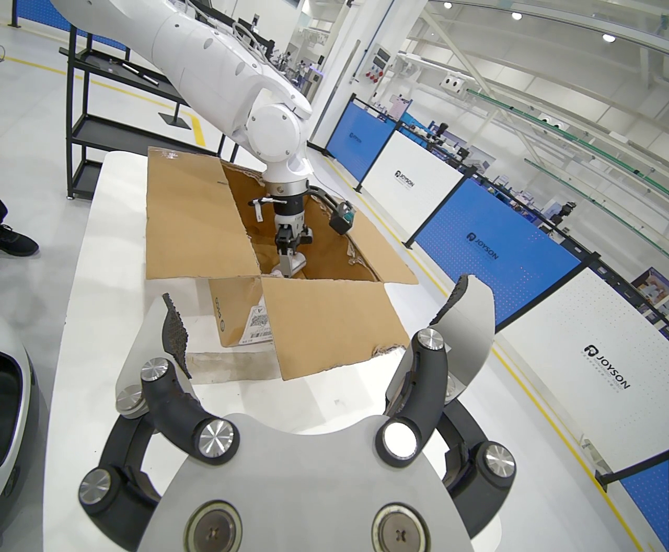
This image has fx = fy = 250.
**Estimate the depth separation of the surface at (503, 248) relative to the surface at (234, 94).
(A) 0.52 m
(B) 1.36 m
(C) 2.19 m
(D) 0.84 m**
C

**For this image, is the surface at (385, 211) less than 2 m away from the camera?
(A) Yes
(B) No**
B

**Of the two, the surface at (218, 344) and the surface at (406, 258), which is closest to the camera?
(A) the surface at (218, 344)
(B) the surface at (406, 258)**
A

